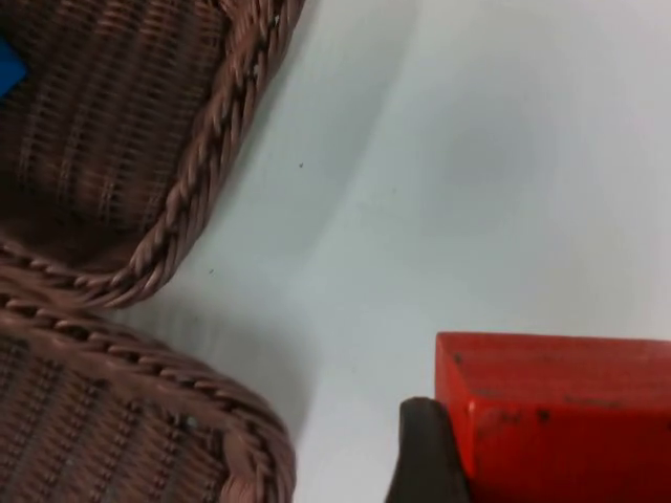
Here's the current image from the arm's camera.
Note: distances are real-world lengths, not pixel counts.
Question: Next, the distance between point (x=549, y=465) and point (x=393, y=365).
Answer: Around 217 mm, point to point.

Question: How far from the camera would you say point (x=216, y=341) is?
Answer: About 315 mm from the camera.

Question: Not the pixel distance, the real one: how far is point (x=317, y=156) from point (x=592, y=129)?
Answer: Around 135 mm, point to point.

